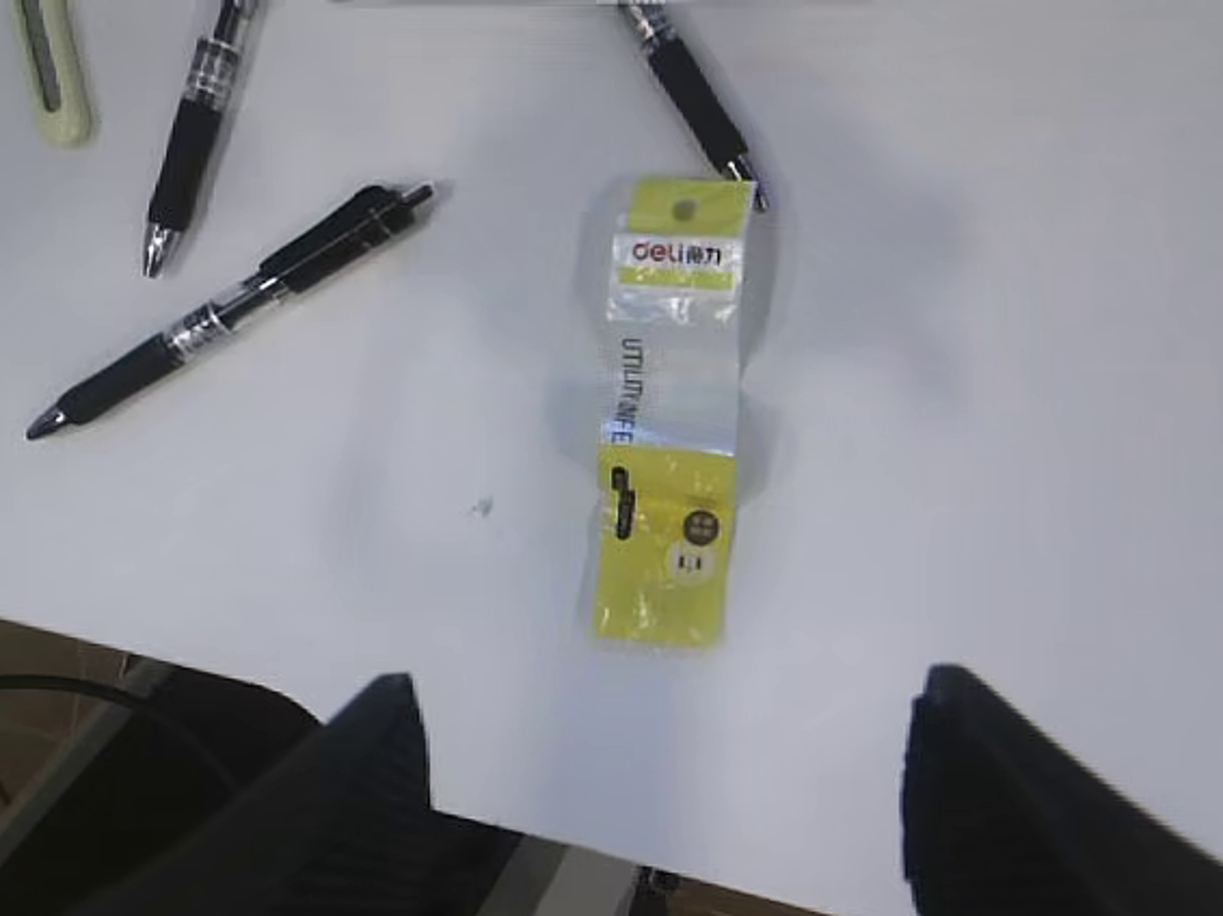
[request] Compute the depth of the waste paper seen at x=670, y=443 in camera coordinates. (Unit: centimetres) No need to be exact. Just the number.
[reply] 30
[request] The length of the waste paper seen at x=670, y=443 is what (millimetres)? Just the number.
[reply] 139
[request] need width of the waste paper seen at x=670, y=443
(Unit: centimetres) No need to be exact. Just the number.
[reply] 4
